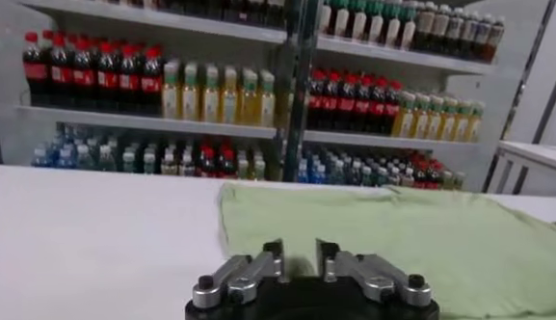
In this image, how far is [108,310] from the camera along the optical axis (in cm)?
26.2

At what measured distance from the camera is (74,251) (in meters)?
0.325

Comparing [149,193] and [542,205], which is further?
[542,205]

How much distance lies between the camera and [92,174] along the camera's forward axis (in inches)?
19.40

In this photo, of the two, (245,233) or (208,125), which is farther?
(208,125)

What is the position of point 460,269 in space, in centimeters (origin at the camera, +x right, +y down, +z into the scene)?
(22.6, 13.5, 38.4)

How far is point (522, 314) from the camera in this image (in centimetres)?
32.3

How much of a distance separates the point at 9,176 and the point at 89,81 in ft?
2.491

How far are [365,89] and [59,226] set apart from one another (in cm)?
120.2

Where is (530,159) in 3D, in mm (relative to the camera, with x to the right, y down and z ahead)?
(972, -2, 1200)

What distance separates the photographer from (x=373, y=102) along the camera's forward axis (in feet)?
4.392

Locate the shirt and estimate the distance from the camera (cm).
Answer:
(426, 250), 41.9 cm

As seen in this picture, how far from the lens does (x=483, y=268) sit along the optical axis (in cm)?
39.3

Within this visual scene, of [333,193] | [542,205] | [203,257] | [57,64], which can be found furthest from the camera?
[57,64]

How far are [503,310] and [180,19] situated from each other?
3.790 ft

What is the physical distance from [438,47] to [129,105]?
1.278 meters

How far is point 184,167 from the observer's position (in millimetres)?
1236

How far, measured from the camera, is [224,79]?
121.5 cm
